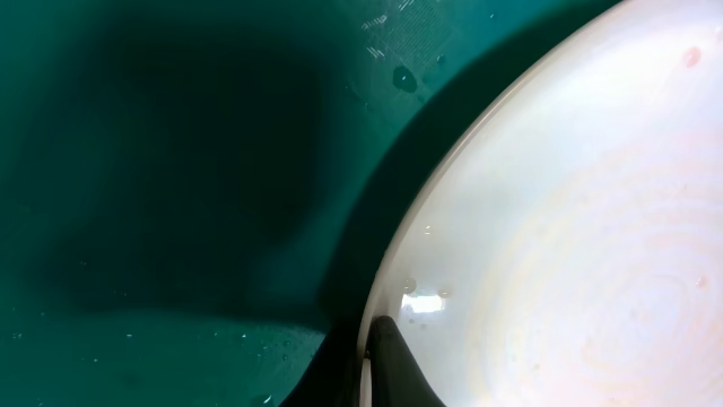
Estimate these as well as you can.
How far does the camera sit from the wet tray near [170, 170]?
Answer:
3.2 inches
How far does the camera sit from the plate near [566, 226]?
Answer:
3.8 inches
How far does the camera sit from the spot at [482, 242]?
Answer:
3.7 inches
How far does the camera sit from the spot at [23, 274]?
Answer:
3.2 inches
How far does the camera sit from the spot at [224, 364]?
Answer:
3.9 inches
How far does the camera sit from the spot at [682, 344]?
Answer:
4.7 inches
